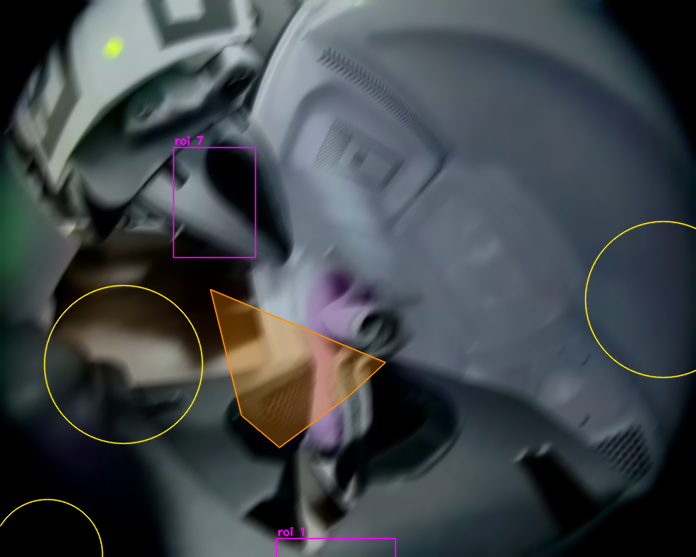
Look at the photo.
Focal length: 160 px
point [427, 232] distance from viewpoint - 278 millimeters
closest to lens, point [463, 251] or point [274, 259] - Point [274, 259]
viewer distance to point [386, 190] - 260 millimeters
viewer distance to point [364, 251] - 249 millimeters
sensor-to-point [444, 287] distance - 263 millimeters
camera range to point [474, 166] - 178 millimeters
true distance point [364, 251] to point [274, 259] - 158 millimeters
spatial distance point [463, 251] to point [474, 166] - 132 millimeters
